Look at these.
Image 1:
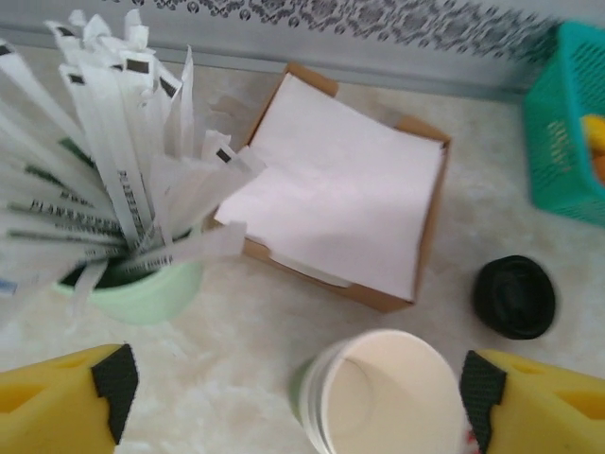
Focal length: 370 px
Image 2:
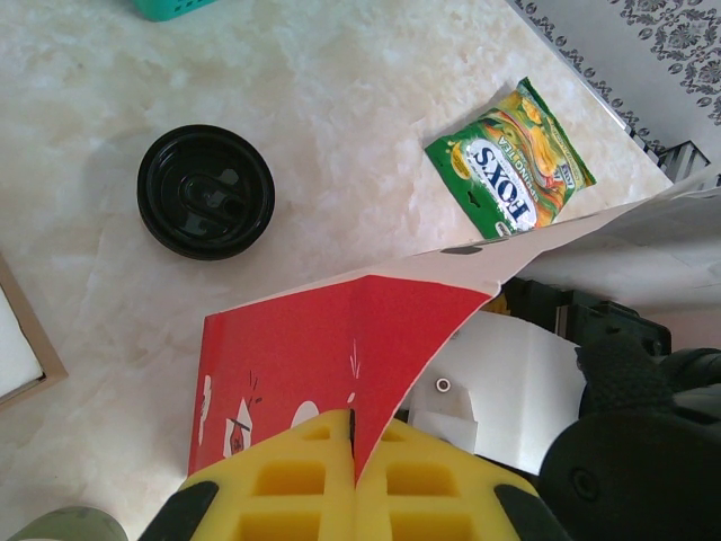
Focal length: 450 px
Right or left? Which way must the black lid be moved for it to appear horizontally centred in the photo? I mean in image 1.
left
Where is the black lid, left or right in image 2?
left
